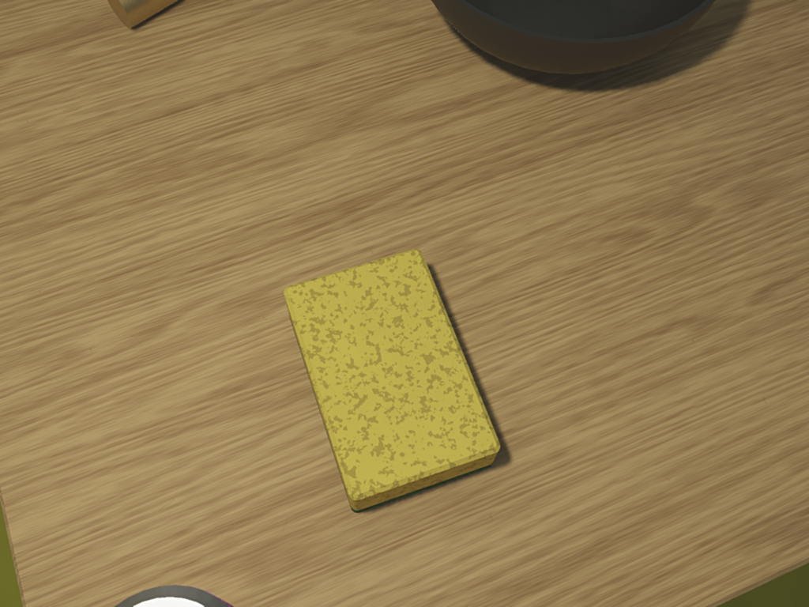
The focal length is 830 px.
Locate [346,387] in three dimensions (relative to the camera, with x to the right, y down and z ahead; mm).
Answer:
(-26, 38, 379)

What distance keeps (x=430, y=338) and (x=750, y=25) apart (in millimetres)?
307

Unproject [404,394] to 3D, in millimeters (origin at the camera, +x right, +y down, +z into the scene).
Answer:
(0, 41, 379)

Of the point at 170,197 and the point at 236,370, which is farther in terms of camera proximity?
the point at 170,197

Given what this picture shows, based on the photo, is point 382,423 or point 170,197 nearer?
point 382,423

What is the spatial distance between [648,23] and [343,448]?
31.8 cm

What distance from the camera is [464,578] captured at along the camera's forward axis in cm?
37.6

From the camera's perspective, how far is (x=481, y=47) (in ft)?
1.520

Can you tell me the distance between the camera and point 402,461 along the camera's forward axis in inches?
14.40

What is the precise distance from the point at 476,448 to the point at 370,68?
0.810 feet

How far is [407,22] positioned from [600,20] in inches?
4.67

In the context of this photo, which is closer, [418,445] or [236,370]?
[418,445]

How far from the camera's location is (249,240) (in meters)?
0.446

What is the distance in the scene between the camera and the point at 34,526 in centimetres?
38.0

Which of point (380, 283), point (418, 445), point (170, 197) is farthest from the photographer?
point (170, 197)

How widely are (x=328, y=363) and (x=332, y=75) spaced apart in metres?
0.197

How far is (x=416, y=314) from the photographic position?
1.298ft

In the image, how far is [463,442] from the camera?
0.370 m

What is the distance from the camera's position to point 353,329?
39.2cm

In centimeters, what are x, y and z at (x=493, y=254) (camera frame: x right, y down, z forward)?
(4.8, -2.6, 44.6)

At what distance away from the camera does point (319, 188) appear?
0.461m

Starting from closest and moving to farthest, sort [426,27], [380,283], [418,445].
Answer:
[418,445] → [380,283] → [426,27]
